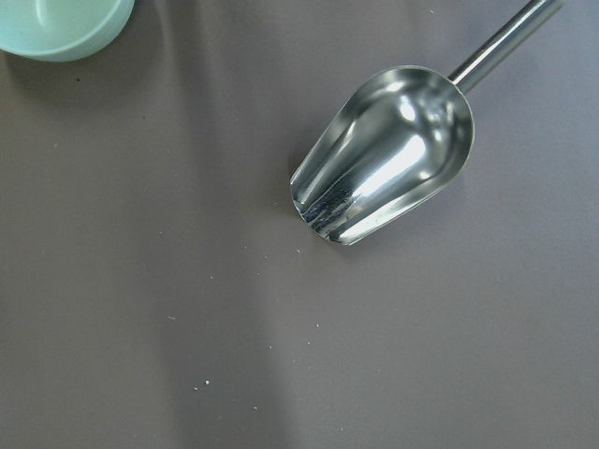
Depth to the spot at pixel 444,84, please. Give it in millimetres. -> Around 308 millimetres.
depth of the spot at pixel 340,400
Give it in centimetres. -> The camera is 35 centimetres from the spot at pixel 340,400.
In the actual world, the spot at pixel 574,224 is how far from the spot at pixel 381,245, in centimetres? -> That's roughly 16 centimetres.
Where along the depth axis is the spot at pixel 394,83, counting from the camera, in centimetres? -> About 32 centimetres.
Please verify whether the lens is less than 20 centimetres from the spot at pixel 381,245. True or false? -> False.
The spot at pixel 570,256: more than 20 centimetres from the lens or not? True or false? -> True.
